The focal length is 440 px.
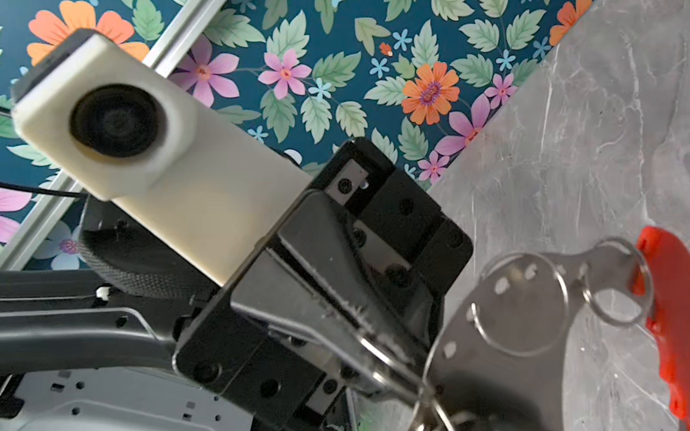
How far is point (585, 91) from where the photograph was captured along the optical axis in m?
0.514

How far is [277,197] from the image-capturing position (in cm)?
18.3

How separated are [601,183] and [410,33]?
367mm

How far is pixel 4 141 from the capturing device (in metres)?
0.677

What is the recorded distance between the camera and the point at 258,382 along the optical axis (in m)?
0.175

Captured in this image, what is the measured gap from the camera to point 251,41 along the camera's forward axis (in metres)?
0.642

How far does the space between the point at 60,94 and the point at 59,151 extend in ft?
0.046

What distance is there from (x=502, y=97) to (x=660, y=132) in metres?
0.348

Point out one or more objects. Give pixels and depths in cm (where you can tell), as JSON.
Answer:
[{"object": "silver plate", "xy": [513, 310], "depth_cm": 9.7}, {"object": "red bar", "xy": [681, 331]}]

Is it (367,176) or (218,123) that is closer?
(218,123)

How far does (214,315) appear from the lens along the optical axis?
0.164 meters

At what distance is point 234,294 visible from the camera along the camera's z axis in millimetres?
161

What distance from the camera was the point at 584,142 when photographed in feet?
1.576

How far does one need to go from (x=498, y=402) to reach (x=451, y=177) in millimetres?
598

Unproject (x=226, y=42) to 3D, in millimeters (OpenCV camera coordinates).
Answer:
(-148, -219, 640)

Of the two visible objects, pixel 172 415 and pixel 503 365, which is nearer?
pixel 503 365

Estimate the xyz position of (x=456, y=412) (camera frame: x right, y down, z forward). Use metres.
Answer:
(0.026, 0.042, 0.098)

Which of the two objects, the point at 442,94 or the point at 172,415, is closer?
the point at 172,415
